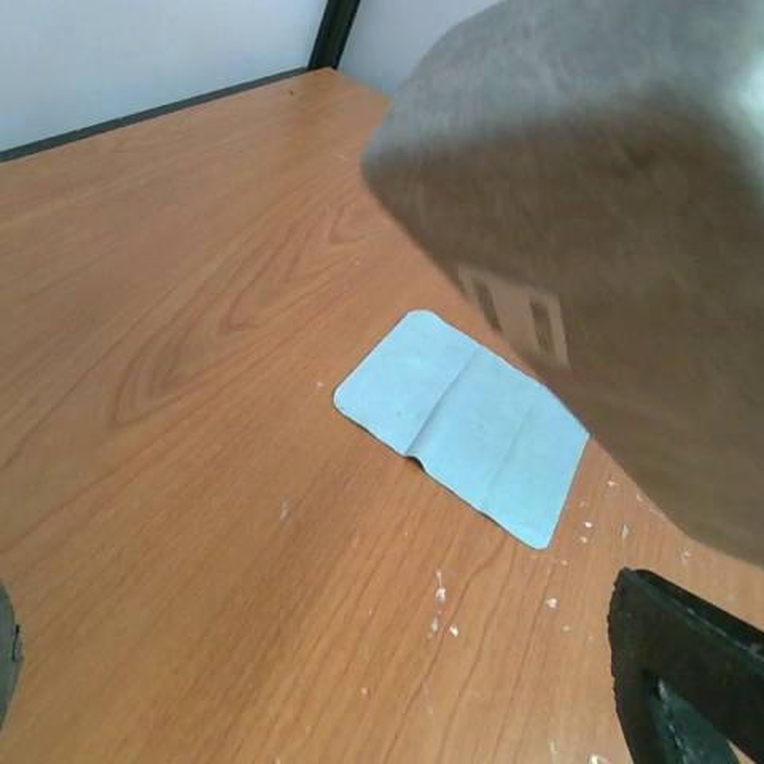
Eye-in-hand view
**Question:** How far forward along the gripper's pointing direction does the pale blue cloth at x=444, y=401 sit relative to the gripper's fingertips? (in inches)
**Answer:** 10.4 inches.

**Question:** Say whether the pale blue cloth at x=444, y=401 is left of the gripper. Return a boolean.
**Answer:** False

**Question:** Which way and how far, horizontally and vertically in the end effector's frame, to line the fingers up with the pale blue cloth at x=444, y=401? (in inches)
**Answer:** Right by 3.2 inches, then down by 3.8 inches.

